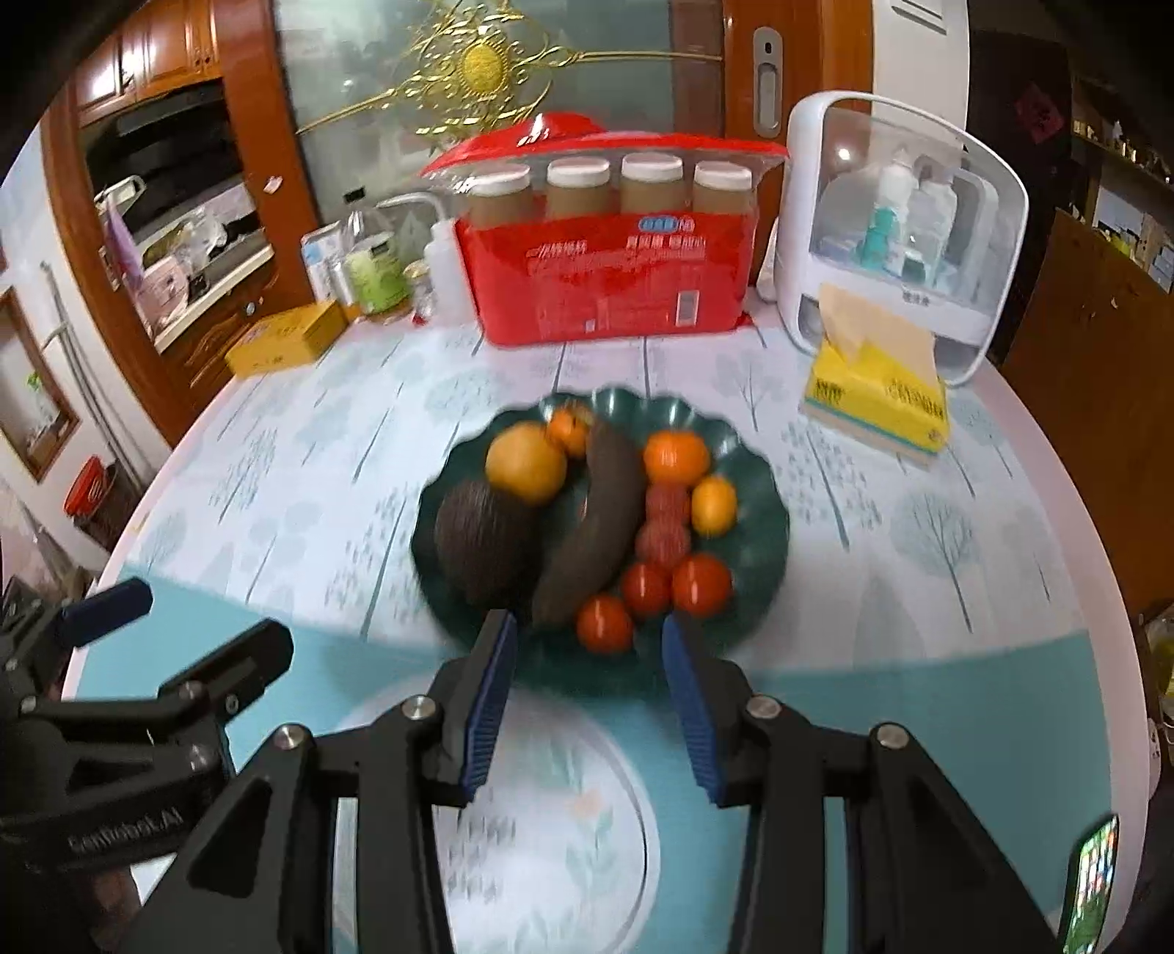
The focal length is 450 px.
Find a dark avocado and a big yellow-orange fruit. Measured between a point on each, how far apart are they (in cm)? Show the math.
Dark avocado: at (486, 534), depth ≈ 23.8 cm
Big yellow-orange fruit: at (523, 465), depth ≈ 28.1 cm
Offset across the image ≈ 4.3 cm
Depth offset = 28.1 - 23.8 = 4.3 cm
Distance = sqrt(offset across the image^2 + depth offset^2) = sqrt(4.3^2 + 4.3^2) = 6.1 cm
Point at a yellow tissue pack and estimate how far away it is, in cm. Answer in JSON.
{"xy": [874, 382], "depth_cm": 30.3}
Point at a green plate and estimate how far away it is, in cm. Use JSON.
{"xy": [552, 660], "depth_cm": 23.3}
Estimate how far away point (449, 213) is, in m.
0.43
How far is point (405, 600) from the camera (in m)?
0.28
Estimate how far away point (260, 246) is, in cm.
116.7
